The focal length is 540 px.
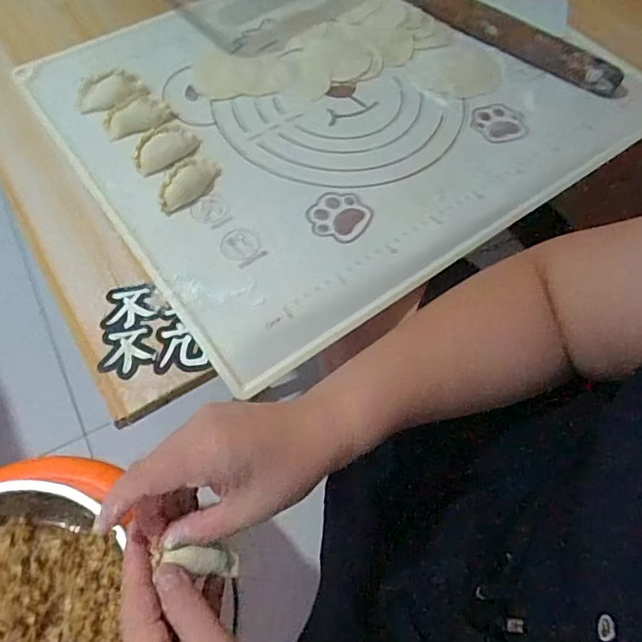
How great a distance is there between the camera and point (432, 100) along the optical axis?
0.502 meters

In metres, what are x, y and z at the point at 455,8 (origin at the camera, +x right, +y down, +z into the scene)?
(0.136, -0.316, 0.544)

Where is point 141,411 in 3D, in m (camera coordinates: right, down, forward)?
(-0.117, 0.058, 0.351)

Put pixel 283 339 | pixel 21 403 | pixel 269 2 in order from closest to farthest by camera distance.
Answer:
pixel 283 339, pixel 269 2, pixel 21 403

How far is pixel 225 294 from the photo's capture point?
391 mm

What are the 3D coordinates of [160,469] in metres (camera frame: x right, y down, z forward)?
(-0.084, 0.077, 0.283)

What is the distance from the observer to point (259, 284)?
15.52 inches

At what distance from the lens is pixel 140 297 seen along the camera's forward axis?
38.6cm

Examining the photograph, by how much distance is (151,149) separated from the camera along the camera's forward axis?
438 mm

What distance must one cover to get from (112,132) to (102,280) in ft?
0.509

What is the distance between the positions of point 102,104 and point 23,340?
57.4cm

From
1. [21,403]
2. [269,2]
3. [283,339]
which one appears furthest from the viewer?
[21,403]

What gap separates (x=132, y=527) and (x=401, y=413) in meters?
0.174

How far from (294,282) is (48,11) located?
1.442 ft

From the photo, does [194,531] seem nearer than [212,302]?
Yes

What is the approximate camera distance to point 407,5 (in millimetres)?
554

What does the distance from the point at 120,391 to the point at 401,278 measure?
0.701ft

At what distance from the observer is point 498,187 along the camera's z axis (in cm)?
45.3

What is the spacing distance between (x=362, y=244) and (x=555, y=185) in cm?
18.0

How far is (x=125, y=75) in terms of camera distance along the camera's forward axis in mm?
474

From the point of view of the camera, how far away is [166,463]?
0.933ft

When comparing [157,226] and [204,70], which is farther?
[204,70]
